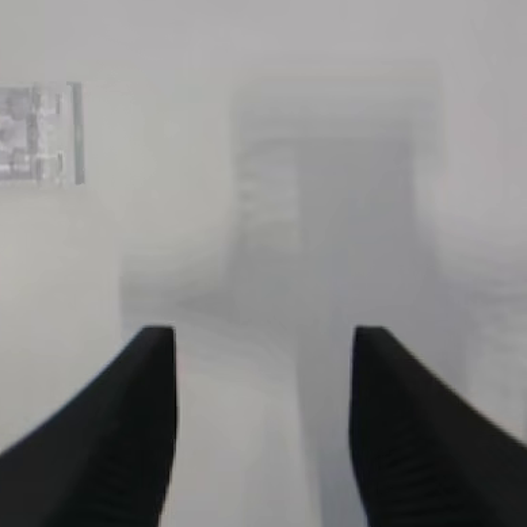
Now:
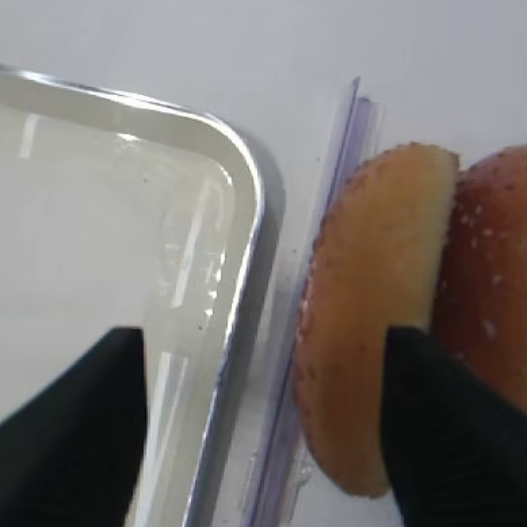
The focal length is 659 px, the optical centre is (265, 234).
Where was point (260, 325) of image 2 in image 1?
out of view
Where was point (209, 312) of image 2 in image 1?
out of view
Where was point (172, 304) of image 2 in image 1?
out of view
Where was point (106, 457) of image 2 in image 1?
on the gripper
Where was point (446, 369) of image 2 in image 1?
on the gripper
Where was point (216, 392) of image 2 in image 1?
out of view
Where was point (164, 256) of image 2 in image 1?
out of view
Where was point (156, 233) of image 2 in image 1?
out of view
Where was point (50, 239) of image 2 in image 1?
out of view
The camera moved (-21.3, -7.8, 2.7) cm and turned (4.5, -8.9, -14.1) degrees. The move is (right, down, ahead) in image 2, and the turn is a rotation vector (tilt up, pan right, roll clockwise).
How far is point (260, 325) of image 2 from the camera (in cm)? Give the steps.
In image 1: out of view, so can't triangulate
Depth by eye ≈ 24.2 cm
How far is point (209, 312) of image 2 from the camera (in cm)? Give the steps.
In image 1: out of view, so can't triangulate
Depth by eye ≈ 24.3 cm
